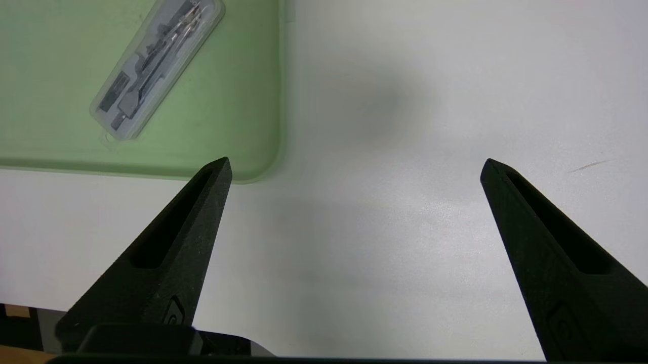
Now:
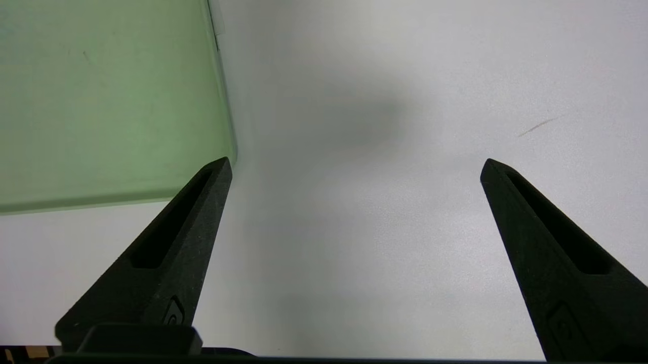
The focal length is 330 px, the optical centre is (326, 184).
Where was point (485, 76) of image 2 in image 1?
[548, 109]
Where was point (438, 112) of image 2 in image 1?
[495, 137]
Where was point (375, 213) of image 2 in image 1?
[413, 225]
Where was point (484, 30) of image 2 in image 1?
[555, 64]
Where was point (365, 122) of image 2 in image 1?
[421, 135]
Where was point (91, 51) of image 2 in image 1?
[147, 15]
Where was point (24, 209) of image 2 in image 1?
[44, 166]
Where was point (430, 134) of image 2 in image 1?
[483, 156]
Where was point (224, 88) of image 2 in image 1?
[282, 76]
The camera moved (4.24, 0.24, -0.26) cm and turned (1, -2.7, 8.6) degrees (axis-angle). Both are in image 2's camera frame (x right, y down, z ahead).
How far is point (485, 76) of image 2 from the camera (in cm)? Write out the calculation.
In image 1: (548, 109)
Lens distortion: small
Without the rotation = (548, 109) rotated by (-1, 2.7, -8.6) degrees = (556, 78)
Disparity in x = 556 - 485 = 71 px
Pixels from centre = 556 - 326 = 230 px
Depth = (focal length * move right - pixels from centre * move ahead) / disparity = (330 * 4.24 - 230 * (-0.26)) / 71 = (1399.2 - (-59.8)) / 71 = 1459 / 71 = 20.5 cm
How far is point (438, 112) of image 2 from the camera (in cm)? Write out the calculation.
In image 1: (495, 137)
Lens distortion: small
Without the rotation = (495, 137) rotated by (-1, 2.7, -8.6) degrees = (506, 115)
Disparity in x = 506 - 438 = 68 px
Pixels from centre = 506 - 326 = 180 px
Depth = (focal length * move right - pixels from centre * move ahead) / disparity = (330 * 4.24 - 180 * (-0.26)) / 68 = (1399.2 - (-46.8)) / 68 = 1446 / 68 = 21.3 cm
